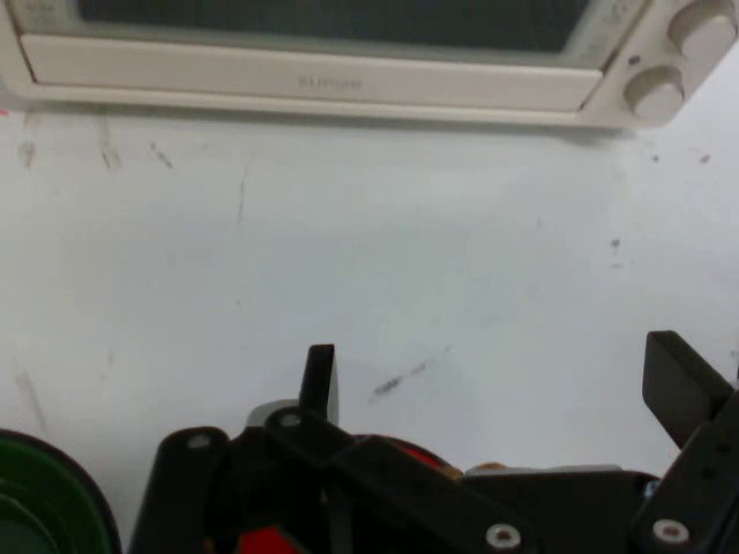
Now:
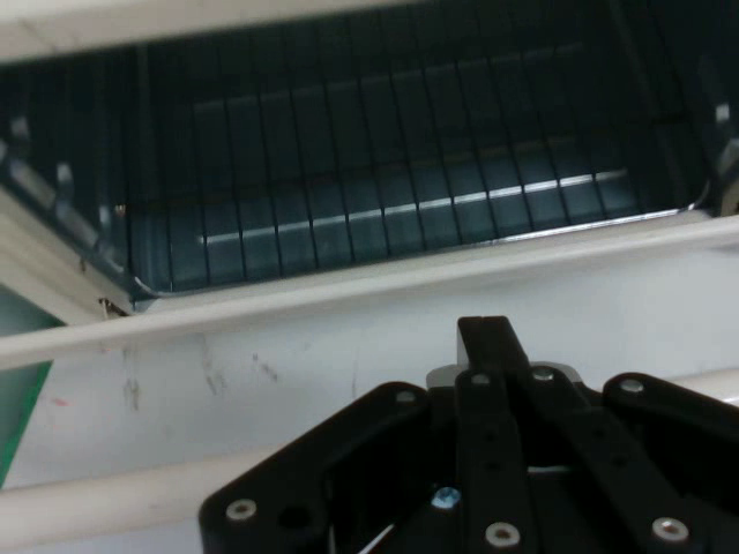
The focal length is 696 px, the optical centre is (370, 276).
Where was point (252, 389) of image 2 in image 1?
[145, 170]
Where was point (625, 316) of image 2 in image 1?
[483, 175]
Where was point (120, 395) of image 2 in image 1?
[13, 152]
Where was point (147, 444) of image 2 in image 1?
[32, 195]
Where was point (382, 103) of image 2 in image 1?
out of view
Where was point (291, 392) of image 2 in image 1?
[182, 179]
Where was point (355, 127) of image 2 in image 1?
out of view
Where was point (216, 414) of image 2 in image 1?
[106, 184]
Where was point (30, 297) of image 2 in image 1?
out of view
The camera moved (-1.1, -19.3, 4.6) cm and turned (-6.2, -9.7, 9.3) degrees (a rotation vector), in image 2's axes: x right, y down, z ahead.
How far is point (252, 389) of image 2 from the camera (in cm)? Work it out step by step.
Match in image 1: (145, 170)
Lens distortion: small
Without the rotation = (145, 170) rotated by (6.2, 9.7, -9.3) degrees = (246, 125)
Shift in y = 125 - 389 = -264 px
Pixels from centre = 125 - 276 = -151 px
Depth = (focal length * move down - pixels from centre * move ahead) / shift = (696 * (-19.3) - (-151) * 4.6) / (-264) = (-13432.8 - (-694.6)) / (-264) = -12738.2 / (-264) = 48.3 cm
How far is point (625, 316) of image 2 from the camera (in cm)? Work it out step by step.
Match in image 1: (483, 175)
Lens distortion: small
Without the rotation = (483, 175) rotated by (6.2, 9.7, -9.3) degrees = (587, 63)
Shift in y = 63 - 316 = -253 px
Pixels from centre = 63 - 276 = -213 px
Depth = (focal length * move down - pixels from centre * move ahead) / shift = (696 * (-19.3) - (-213) * 4.6) / (-253) = (-13432.8 - (-979.8)) / (-253) = -12453 / (-253) = 49.2 cm
